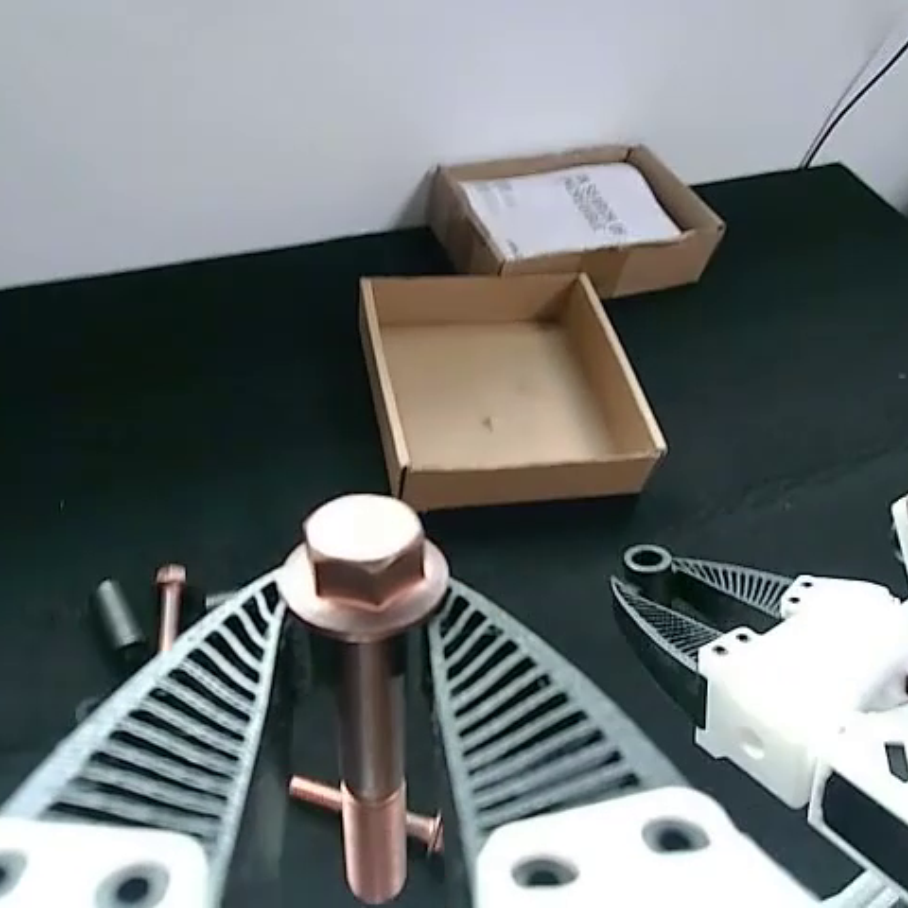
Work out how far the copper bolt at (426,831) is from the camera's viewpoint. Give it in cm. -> 37.2 cm.
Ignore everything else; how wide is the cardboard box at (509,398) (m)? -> 0.164 m.
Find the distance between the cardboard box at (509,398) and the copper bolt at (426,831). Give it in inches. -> 10.6 in.
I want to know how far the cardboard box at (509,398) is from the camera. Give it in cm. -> 54.9 cm.
